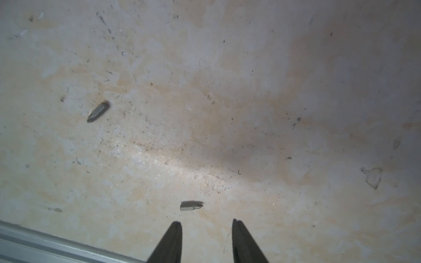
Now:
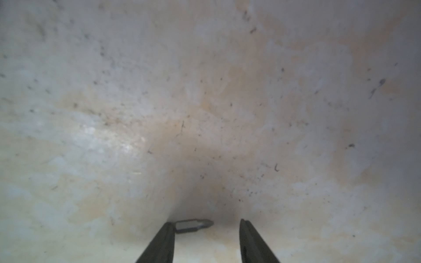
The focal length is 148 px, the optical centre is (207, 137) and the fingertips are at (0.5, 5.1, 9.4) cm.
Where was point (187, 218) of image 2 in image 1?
[187, 200]
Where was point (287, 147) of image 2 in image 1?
[243, 159]
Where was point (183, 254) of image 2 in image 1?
[186, 227]
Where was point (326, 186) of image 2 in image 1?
[277, 185]
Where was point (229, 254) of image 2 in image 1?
[216, 230]
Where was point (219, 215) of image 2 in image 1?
[207, 201]
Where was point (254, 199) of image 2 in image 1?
[228, 192]
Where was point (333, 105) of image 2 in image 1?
[268, 134]
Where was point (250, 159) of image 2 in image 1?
[221, 167]
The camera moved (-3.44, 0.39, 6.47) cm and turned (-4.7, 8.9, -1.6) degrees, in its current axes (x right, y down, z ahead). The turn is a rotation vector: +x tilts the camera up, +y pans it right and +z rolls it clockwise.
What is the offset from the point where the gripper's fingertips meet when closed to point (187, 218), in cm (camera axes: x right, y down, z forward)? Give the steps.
Match in image 1: (187, 200)
Lens distortion: small, but non-square pixels can throw off triangulation
Estimated depth ≈ 9.2 cm
Right of the camera ≈ -1.3 cm
Down from the camera ≈ 4.7 cm
From the fingertips = (right, down, depth) - fingertips = (-1.3, 4.7, 9.2) - (0.5, 5.1, 9.4) = (-1.8, -0.4, -0.2) cm
Would closing now pinch that exact spot? yes
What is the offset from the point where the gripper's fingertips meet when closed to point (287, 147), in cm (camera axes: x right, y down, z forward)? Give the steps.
Match in image 1: (243, 159)
Lens distortion: small
Without the rotation = (243, 159) rotated by (4.7, -8.9, 1.6) degrees = (219, 147)
Parallax in x = 219 - 287 = -68 px
Pixels from centre = 219 - 207 = 12 px
Depth = (focal length × move right - pixels from centre × move ahead) / parallax = (148 × (-3.44) - 12 × 6.47) / (-68) = (-509.12 - 77.64) / (-68) = -586.76 / (-68) = 8.6 cm
Right of the camera = (x - centre x) × depth / focal length = (287 - 207) × 8.6 / 148 = 4.6 cm
Down from the camera = (y - centre y) × depth / focal length = (147 - 137) × 8.6 / 148 = 0.6 cm
From the fingertips = (right, down, depth) - fingertips = (4.6, 0.6, 8.6) - (0.5, 5.1, 9.4) = (4.1, -4.5, -0.8) cm
Would closing now pinch that exact spot? no
